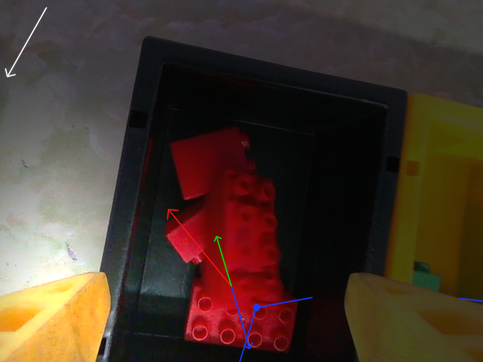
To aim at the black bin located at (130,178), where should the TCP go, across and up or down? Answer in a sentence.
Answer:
You'd go 39 mm left and 7 mm up.
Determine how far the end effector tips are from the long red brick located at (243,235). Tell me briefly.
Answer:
approx 65 mm
